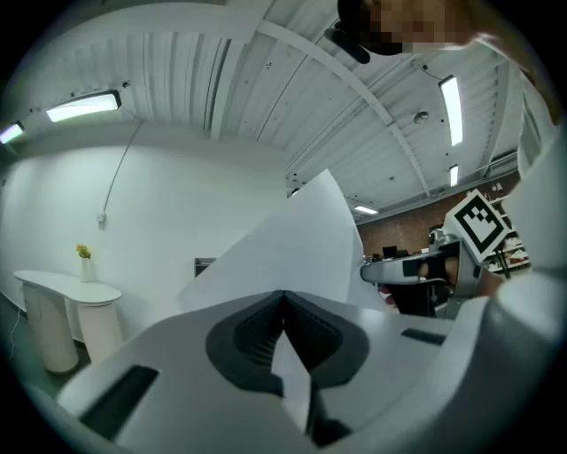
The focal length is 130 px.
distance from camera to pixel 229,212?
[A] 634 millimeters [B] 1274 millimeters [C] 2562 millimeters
B
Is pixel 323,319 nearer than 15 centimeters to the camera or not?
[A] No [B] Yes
B
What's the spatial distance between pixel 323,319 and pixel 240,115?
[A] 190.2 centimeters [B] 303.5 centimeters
A
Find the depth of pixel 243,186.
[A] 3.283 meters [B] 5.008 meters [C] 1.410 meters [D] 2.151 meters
C
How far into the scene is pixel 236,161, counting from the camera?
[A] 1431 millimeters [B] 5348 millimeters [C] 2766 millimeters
A
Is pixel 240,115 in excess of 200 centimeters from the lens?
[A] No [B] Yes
A
